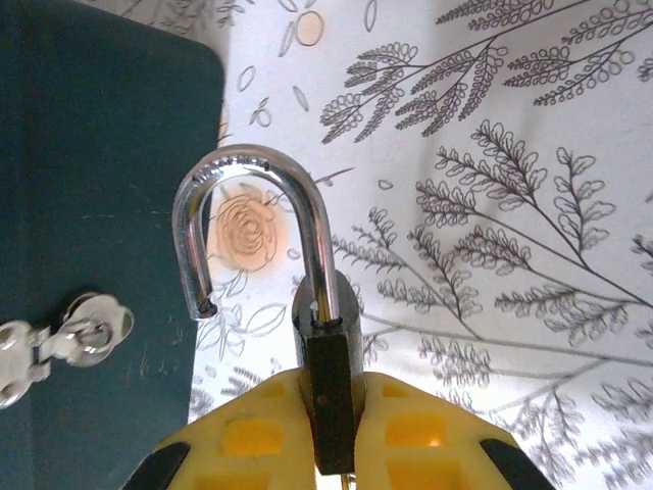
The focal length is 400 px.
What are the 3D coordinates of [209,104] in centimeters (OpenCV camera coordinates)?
(-3.8, -4.5, 12.7)

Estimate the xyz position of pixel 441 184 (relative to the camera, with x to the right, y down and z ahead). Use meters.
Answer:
(0.028, -0.015, 0.100)

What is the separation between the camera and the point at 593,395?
0.298ft

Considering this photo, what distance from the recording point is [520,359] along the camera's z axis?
0.320 ft

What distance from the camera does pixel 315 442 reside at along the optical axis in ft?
0.269

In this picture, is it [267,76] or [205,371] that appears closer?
[267,76]

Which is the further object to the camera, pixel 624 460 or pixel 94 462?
pixel 94 462

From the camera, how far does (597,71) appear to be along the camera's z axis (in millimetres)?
80

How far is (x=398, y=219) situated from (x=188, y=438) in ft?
0.233

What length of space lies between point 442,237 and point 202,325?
0.327 ft

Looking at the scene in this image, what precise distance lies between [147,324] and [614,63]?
14.7 cm

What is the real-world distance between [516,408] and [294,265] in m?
0.073

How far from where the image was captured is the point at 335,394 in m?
0.080

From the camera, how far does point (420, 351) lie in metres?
0.111

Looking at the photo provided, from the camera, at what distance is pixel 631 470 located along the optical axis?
0.090m

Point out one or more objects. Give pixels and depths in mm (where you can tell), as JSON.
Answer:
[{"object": "padlock", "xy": [332, 357], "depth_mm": 78}, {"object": "blue Starry-Night box", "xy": [102, 153], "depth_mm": 104}, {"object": "ring", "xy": [79, 335]}]

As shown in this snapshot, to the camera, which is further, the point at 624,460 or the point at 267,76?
the point at 267,76

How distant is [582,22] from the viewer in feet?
0.264
